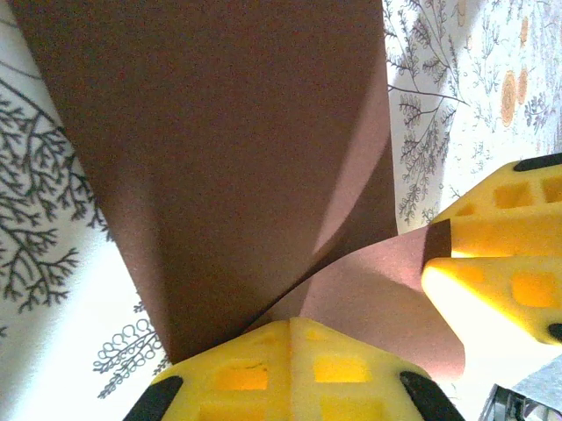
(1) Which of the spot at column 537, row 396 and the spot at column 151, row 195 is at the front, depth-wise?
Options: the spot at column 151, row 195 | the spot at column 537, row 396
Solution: the spot at column 151, row 195
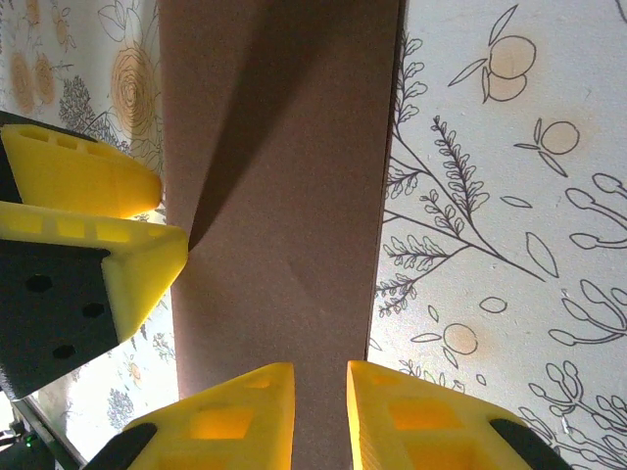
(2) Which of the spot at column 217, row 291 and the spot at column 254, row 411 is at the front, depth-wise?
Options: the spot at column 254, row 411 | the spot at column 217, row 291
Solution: the spot at column 254, row 411
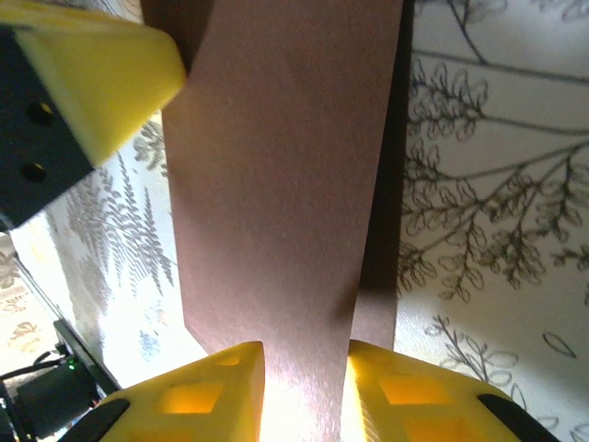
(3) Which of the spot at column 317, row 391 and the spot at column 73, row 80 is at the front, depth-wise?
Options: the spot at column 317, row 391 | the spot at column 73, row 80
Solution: the spot at column 73, row 80
